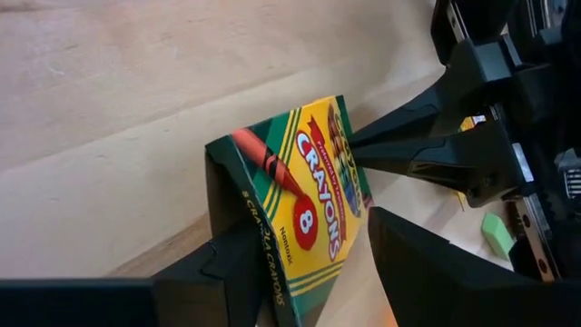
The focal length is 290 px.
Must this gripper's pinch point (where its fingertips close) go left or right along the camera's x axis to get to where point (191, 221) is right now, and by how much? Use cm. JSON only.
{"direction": "left", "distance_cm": 5.2}

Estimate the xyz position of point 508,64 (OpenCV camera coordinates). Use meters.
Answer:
(0.098, -0.046, 0.132)

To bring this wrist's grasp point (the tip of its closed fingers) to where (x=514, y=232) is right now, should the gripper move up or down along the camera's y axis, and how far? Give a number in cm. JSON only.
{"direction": "down", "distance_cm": 5.7}

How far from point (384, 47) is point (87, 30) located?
16.9 cm

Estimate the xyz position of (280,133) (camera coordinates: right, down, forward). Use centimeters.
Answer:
(-0.4, -1.1, 10.4)

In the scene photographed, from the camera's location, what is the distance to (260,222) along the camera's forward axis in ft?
0.289

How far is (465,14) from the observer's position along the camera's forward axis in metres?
0.165

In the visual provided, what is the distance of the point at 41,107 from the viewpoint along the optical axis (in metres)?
0.093

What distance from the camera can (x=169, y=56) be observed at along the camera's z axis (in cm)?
11.6

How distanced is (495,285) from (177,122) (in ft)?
0.369

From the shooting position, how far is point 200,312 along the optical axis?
48 millimetres

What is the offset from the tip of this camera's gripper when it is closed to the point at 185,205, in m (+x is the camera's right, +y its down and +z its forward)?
(-0.054, -0.003, 0.009)

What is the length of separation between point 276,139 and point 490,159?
0.309ft

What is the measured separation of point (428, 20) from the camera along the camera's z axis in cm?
23.4

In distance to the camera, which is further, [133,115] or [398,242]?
[133,115]

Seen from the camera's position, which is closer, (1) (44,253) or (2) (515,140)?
(1) (44,253)

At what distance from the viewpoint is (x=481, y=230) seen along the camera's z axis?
28.2 centimetres

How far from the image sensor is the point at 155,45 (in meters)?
0.113

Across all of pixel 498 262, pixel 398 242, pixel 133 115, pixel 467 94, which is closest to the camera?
pixel 398 242

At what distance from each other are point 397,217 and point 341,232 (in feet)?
0.119

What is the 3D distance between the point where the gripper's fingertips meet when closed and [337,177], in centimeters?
2.7

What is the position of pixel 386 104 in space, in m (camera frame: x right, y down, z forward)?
(0.063, -0.041, 0.198)

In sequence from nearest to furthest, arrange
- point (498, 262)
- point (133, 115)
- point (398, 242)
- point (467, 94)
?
1. point (398, 242)
2. point (133, 115)
3. point (467, 94)
4. point (498, 262)

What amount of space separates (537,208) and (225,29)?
6.19 inches

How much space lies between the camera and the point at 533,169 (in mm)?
124

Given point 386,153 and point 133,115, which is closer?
point 133,115

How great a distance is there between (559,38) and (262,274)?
0.155 m
